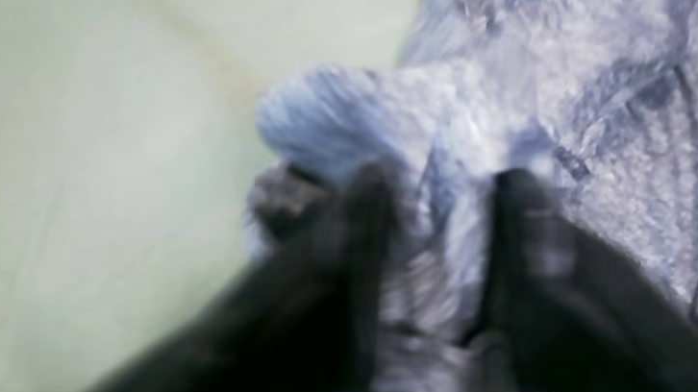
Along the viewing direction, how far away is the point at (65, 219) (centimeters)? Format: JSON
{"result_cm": 18.9}
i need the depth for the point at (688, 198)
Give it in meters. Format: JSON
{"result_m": 0.189}
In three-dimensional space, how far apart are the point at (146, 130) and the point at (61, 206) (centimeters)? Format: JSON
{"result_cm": 3.6}
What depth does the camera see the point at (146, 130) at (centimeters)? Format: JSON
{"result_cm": 19.7}
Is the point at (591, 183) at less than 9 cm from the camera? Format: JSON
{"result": false}
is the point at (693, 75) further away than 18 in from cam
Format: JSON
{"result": false}
